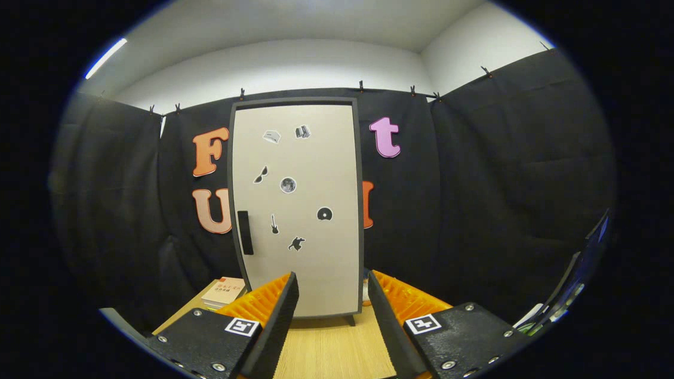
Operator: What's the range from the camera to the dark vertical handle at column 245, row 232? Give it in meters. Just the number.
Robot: 0.489
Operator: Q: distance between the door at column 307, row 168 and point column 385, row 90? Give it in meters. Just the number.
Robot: 1.007
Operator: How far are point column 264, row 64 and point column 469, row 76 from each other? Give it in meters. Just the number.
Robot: 1.529
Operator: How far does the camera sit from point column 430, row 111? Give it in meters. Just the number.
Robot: 1.141
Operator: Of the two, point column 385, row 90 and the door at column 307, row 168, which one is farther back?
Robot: point column 385, row 90
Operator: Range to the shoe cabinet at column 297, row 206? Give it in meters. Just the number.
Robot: 0.530
